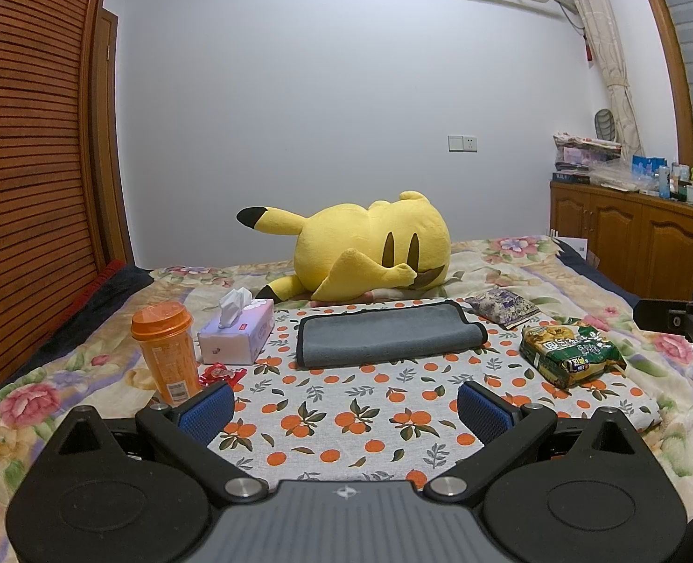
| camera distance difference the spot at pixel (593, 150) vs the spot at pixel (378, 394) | 1.04 metres. |
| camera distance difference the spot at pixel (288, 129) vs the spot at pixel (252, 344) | 1.18 metres. |
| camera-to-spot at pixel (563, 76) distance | 1.61 metres. |
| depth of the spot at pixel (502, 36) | 1.55 metres. |
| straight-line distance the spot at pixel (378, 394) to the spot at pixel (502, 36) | 2.18 metres. |
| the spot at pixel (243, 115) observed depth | 1.66 metres. |
